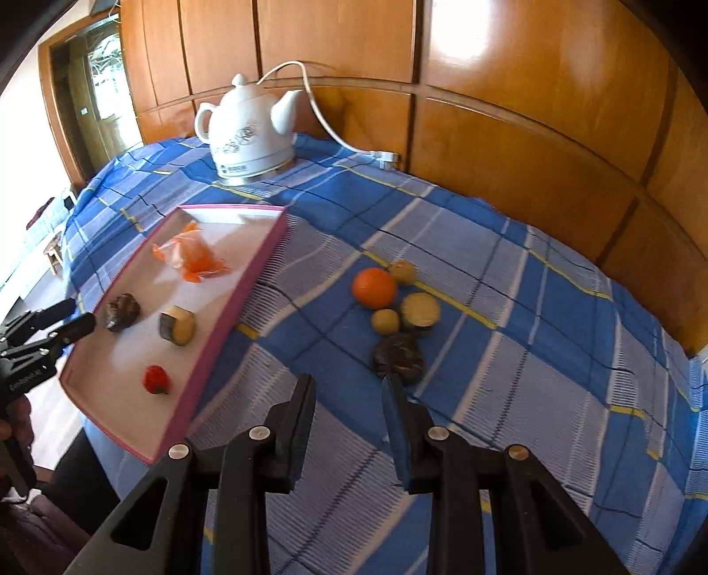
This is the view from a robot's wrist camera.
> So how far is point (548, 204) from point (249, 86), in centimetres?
Just about 51.6 cm.
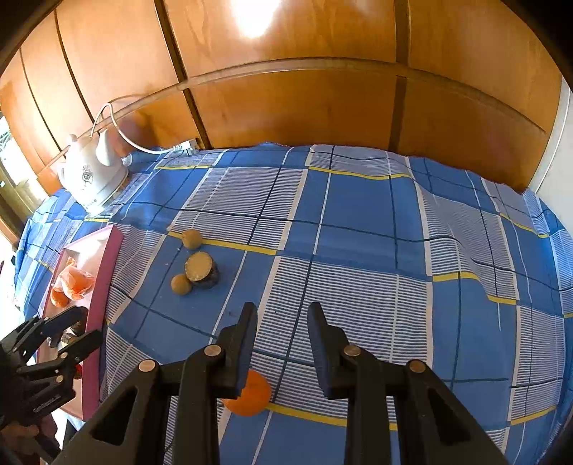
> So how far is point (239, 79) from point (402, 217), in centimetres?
Just about 34.4 cm.
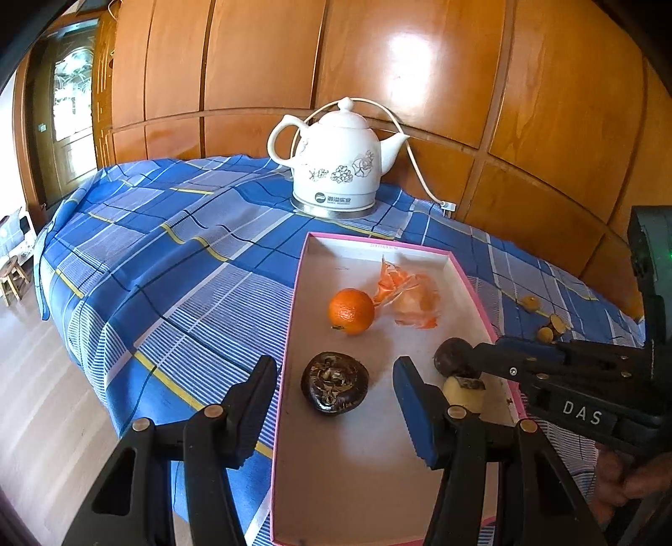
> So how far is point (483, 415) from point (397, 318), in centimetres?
Just about 12.0 cm.
